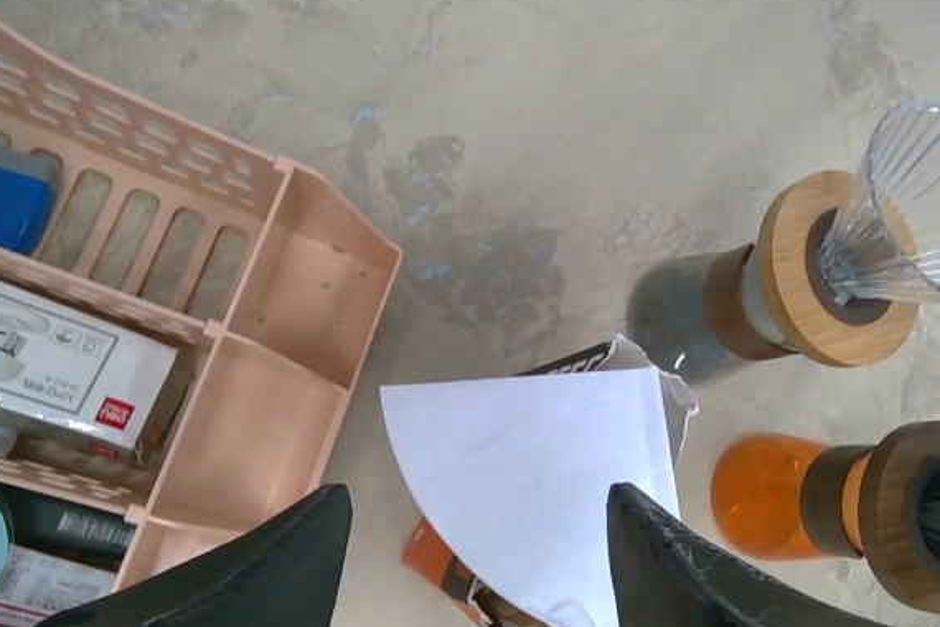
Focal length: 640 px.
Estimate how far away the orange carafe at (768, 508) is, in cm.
43.2
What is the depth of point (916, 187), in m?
0.308
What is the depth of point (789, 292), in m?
0.305
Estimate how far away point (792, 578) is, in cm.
46.7
